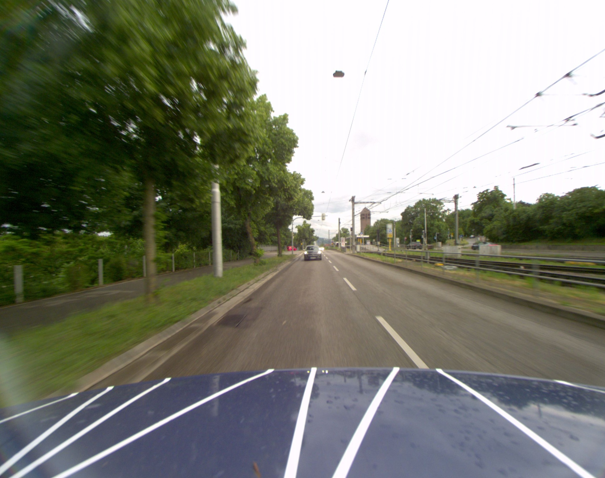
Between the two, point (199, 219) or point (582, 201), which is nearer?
point (199, 219)

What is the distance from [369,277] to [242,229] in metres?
19.7

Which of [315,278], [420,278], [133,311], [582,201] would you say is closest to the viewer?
[133,311]

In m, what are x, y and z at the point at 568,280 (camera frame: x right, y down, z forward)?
(10.15, 1.58, 8.72)

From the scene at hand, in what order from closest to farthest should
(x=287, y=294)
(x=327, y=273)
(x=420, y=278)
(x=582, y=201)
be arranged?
(x=287, y=294) → (x=420, y=278) → (x=327, y=273) → (x=582, y=201)

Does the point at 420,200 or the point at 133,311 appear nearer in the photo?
the point at 133,311

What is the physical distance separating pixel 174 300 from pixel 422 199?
274 feet

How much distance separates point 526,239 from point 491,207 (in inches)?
640

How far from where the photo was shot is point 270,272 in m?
13.3

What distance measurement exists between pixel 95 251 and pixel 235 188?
1429cm

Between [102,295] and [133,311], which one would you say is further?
[102,295]

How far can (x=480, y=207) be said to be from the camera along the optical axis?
49.8m

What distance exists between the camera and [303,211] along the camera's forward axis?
26.0 metres

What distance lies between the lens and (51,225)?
330 inches

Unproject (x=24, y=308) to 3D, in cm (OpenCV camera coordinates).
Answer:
(-788, 198, 731)

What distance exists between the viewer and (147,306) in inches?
224

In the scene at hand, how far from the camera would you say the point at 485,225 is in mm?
46355

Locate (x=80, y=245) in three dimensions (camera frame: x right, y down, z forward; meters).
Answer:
(-16.25, 0.47, 18.83)

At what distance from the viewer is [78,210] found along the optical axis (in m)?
9.43

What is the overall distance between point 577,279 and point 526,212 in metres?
30.5

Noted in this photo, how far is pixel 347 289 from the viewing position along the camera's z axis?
873cm

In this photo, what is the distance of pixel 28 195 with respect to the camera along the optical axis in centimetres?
699

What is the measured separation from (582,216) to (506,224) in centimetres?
1127
